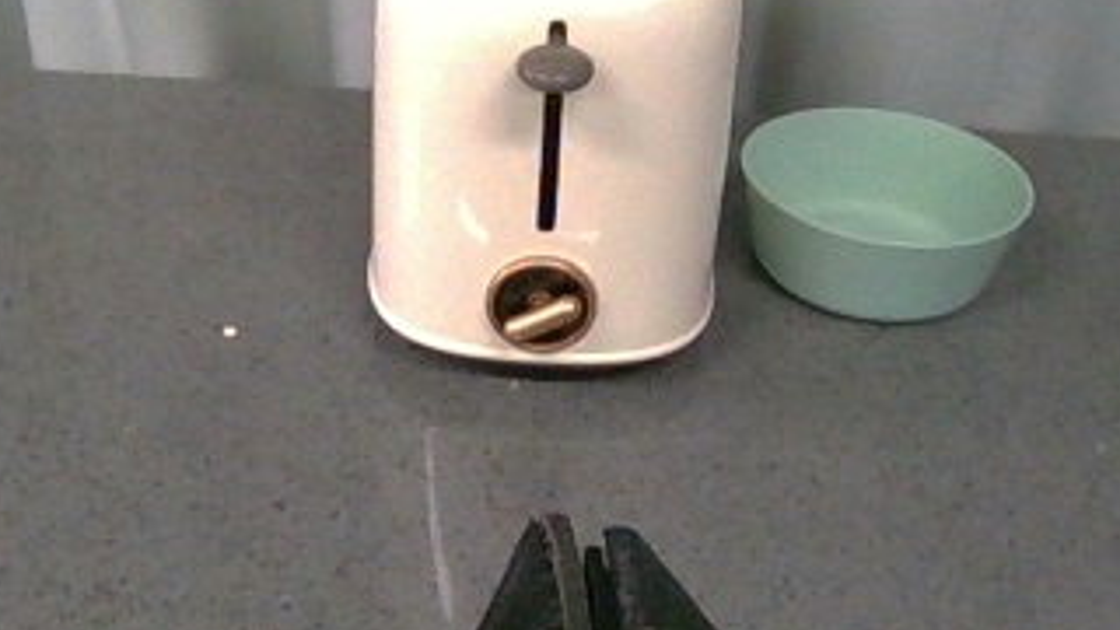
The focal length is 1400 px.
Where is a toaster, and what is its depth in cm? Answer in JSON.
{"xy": [554, 99], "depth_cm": 45.4}
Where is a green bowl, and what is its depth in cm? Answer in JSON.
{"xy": [862, 250], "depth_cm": 53.9}
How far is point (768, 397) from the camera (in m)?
0.528
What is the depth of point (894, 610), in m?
0.433
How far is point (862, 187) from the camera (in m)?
0.640
